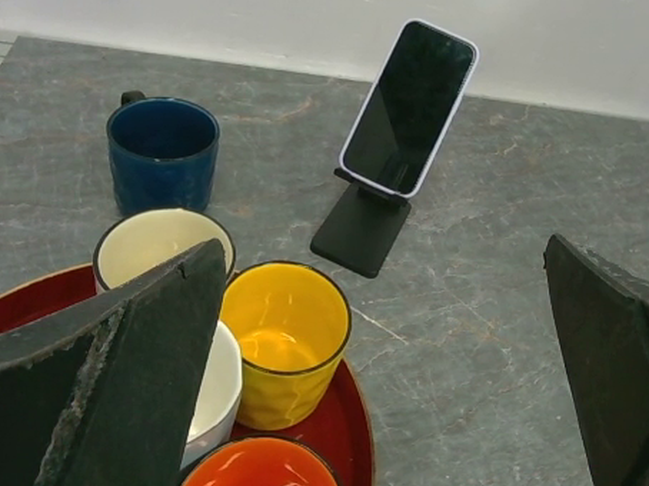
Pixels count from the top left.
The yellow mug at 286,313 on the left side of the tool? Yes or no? Yes.
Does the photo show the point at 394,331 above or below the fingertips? In the photo, the point at 394,331 is below the fingertips.
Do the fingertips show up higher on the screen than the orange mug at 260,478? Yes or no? Yes.
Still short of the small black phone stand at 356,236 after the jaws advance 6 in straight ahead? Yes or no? Yes.
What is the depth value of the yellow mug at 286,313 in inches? Estimated at 16.5 in.
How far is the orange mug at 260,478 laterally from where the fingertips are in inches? Roughly 2.8 in left for the orange mug at 260,478.
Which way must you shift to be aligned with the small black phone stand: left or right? It's left for the small black phone stand.
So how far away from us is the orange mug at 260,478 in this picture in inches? The camera is 12.3 in from the orange mug at 260,478.
